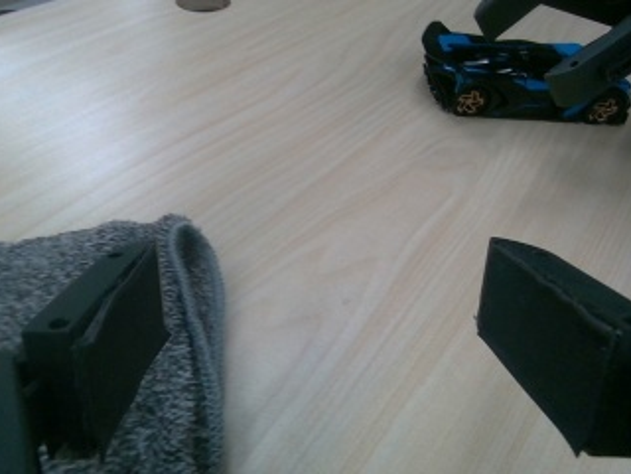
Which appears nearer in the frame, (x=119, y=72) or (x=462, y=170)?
(x=462, y=170)

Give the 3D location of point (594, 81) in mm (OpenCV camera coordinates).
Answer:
(126, -70, 204)

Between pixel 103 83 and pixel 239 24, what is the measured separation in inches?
5.17

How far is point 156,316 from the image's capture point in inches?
3.45

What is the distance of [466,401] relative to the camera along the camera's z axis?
0.169m

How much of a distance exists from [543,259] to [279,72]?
0.874 feet

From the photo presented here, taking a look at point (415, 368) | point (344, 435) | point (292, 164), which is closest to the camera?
point (344, 435)

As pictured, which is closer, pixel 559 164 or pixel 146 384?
pixel 146 384

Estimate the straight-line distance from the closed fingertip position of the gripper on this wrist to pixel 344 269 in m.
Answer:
0.090

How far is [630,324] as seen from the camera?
0.067 meters

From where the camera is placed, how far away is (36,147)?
0.231 m

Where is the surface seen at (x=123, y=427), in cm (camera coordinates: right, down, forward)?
(-5.6, 5.6, 12.1)

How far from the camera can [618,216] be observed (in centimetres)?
25.0

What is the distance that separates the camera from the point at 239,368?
16.6 centimetres

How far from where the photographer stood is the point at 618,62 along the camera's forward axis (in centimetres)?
19.9

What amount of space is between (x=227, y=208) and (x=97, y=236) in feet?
0.239

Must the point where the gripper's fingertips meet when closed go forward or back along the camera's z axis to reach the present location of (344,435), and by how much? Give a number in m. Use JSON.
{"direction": "forward", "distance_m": 0.041}

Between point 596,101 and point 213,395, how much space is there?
0.993 feet

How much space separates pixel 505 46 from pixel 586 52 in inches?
4.14

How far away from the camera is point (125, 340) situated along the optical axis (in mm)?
74

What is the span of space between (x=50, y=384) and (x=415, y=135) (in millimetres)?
255

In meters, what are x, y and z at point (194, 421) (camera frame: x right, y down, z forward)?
(-0.038, 0.057, 0.129)

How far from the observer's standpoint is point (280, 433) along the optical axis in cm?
15.3

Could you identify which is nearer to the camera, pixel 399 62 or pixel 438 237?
pixel 438 237

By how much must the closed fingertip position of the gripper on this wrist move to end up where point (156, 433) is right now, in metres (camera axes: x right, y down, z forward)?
(-0.047, 0.051, 0.009)

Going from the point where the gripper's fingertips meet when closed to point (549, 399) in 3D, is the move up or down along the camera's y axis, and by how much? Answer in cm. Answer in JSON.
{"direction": "down", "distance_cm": 2.1}

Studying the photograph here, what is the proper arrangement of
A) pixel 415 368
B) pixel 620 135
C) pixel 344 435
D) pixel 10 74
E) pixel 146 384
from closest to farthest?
pixel 146 384, pixel 344 435, pixel 415 368, pixel 10 74, pixel 620 135
